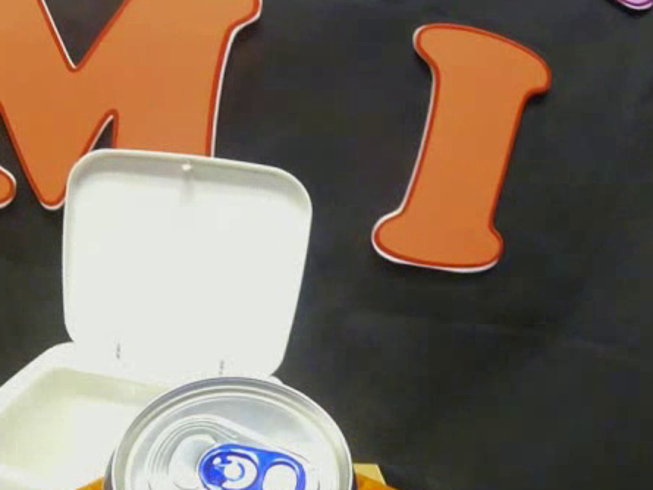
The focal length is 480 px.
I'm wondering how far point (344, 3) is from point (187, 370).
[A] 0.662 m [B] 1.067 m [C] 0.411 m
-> C
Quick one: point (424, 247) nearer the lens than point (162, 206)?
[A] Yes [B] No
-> B
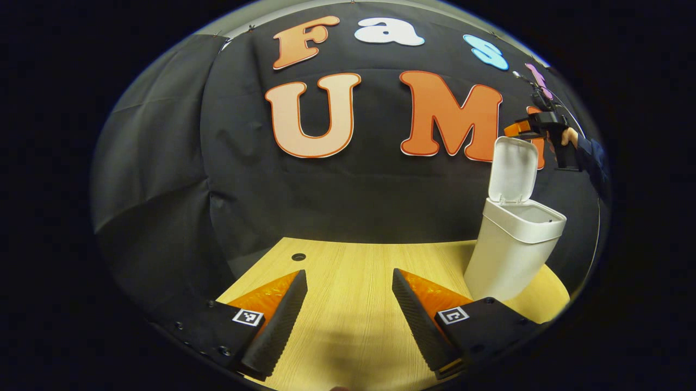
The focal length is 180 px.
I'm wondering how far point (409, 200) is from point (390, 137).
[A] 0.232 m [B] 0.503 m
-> A
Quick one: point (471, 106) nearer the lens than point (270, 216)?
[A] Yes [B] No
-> A
